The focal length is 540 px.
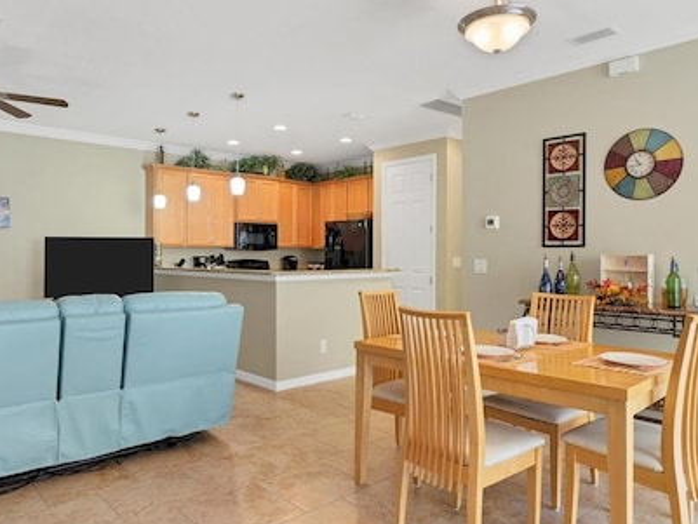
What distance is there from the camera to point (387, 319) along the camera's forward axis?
329 cm

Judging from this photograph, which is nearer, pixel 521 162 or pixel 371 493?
pixel 371 493

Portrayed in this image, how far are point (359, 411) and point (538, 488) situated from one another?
910 millimetres

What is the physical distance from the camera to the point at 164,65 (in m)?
4.09

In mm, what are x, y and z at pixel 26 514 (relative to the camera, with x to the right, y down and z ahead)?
(-1499, 1173, 2502)

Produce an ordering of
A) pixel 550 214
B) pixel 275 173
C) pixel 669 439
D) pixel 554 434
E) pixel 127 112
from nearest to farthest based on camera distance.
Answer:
1. pixel 669 439
2. pixel 554 434
3. pixel 550 214
4. pixel 127 112
5. pixel 275 173

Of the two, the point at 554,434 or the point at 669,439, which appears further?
the point at 554,434

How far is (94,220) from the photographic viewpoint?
6477mm

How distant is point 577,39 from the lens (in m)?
3.57

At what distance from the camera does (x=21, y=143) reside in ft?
19.4

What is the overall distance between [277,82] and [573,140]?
7.81ft

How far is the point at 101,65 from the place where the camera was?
4099 mm

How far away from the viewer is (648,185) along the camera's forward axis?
3.63 m

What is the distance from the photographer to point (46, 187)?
240 inches

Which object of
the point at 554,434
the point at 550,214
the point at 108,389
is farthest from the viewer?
the point at 550,214

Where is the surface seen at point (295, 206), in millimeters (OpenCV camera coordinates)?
(-806, -829, 7988)

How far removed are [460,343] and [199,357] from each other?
182cm

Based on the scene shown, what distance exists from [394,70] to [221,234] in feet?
12.7

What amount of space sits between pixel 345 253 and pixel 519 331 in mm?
5092

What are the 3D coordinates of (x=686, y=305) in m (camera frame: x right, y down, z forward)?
(2.08, 0.27, 3.33)

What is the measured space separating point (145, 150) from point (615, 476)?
6466 millimetres

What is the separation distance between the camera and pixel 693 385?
2.03 m
